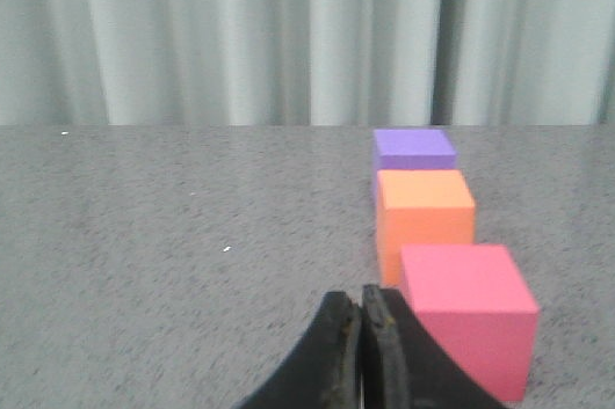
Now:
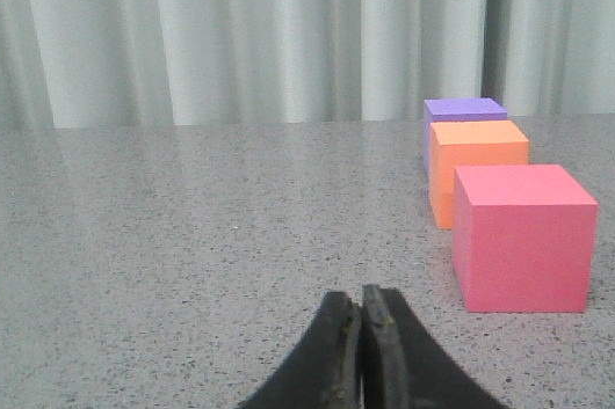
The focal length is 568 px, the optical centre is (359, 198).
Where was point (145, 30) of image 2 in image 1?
[75, 22]
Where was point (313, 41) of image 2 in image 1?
[260, 41]
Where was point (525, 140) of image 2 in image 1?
[471, 204]
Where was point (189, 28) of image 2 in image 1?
[124, 23]
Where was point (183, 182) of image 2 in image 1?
[118, 211]
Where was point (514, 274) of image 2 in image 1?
hidden
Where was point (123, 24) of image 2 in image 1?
[50, 14]
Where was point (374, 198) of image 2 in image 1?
[320, 239]
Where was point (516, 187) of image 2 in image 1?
[462, 281]
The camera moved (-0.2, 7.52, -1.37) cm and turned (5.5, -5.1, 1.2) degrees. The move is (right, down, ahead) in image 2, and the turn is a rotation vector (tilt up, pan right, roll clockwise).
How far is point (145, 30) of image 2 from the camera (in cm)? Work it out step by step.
In image 1: (75, 22)
Lens distortion: small
With the camera's turn undone = (75, 22) rotated by (-5.5, 5.1, -1.2) degrees = (139, 91)
Shift in y = 91 - 30 = 61 px
Pixels from centre = 91 - 198 = -107 px
Depth = (focal length · move down - pixels from centre · move ahead) / shift = (568 · 7.52 - (-107) · (-1.37)) / 61 = (4271.36 - 146.59) / 61 = 4124.77 / 61 = 67.6 cm
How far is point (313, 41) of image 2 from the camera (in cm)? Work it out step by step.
In image 1: (260, 41)
Lens distortion: small
With the camera's turn undone = (260, 41) rotated by (-5.5, 5.1, -1.2) degrees = (310, 101)
Shift in y = 101 - 41 = 60 px
Pixels from centre = 101 - 198 = -97 px
Depth = (focal length · move down - pixels from centre · move ahead) / shift = (568 · 7.52 - (-97) · (-1.37)) / 60 = (4271.36 - 132.89) / 60 = 4138.47 / 60 = 69.0 cm
